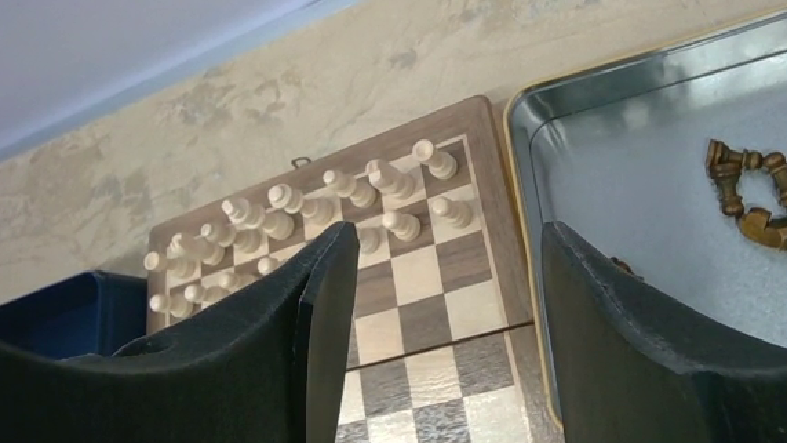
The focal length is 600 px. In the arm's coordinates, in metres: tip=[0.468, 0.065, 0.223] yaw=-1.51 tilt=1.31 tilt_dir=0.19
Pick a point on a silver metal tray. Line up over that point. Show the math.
Silver metal tray: at (778, 86)
Where the gripper would land: (617, 331)
Offset right in the image ≈ 0.101 m
Offset up in the image ≈ 0.124 m
Image right, in the arm's axes = (cos(yaw), sin(yaw)) = (cos(-1.51), sin(-1.51)) = (0.061, -0.998)
Image up, in the arm's axes = (-sin(yaw), cos(yaw)) = (0.998, 0.061)
Move = offset right × image right + offset up × image up = 0.101 × (0.061, -0.998) + 0.124 × (0.998, 0.061) = (0.130, -0.093) m
Goal = tip + move = (0.468, 0.065) + (0.130, -0.093) = (0.598, -0.028) m
Length of the move = √(0.130² + (-0.093)²) = 0.160 m
Lined up before the move (within 0.02 m)? 0.160 ≥ 0.02, so no
